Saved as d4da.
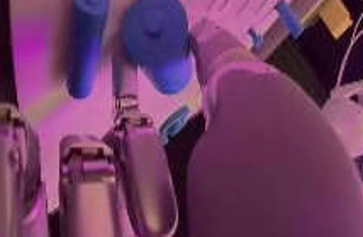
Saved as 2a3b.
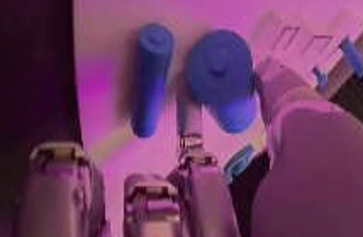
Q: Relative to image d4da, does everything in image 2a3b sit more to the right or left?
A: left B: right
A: B
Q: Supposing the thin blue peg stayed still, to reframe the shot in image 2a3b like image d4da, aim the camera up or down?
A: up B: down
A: B
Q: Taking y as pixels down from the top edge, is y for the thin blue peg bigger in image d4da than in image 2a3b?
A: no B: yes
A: A
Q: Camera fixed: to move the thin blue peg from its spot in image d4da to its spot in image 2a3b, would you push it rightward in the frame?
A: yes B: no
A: A
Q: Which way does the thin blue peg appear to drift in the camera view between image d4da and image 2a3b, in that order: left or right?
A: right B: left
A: A
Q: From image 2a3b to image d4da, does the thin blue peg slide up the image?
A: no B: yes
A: B
